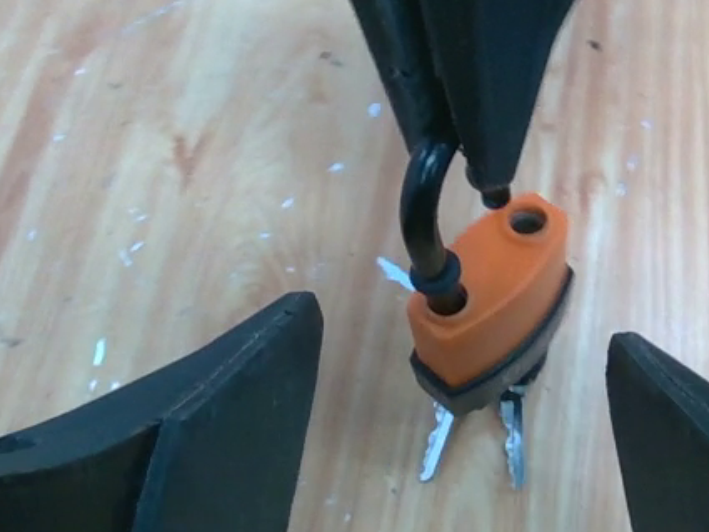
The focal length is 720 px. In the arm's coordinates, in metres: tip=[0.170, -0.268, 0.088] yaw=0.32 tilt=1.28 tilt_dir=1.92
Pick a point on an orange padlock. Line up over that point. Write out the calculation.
Orange padlock: pixel (482, 344)
Where the gripper would land: (449, 341)
Gap right in the picture ≈ 0.007 m
Gap up in the picture ≈ 0.001 m
Picture right, in the arm's axes = (cos(yaw), sin(yaw)) = (cos(0.32), sin(0.32)) = (0.949, 0.315)
Picture up, in the arm's axes = (-sin(yaw), cos(yaw)) = (-0.315, 0.949)
Move = gap right × picture right + gap up × picture up = 0.007 × (0.949, 0.315) + 0.001 × (-0.315, 0.949) = (0.006, 0.003) m
Target = tip + move = (0.170, -0.268) + (0.006, 0.003) = (0.176, -0.265) m
Distance to move = √(0.006² + 0.003²) = 0.007 m
Already lined up (within 0.02 m)? 0.007 < 0.02, so yes
